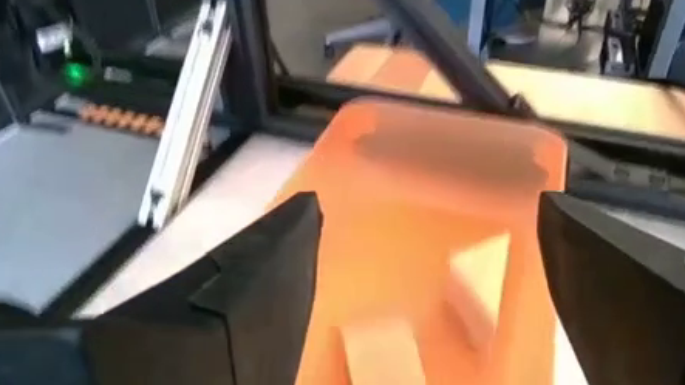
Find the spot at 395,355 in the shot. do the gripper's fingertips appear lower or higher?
higher

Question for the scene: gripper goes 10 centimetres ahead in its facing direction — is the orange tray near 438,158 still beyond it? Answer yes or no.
yes

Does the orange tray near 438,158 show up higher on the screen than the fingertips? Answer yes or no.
yes

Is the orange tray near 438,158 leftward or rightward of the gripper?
right

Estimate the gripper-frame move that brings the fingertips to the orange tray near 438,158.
2.6 centimetres to the right, then 6.1 centimetres down, then 17.9 centimetres forward

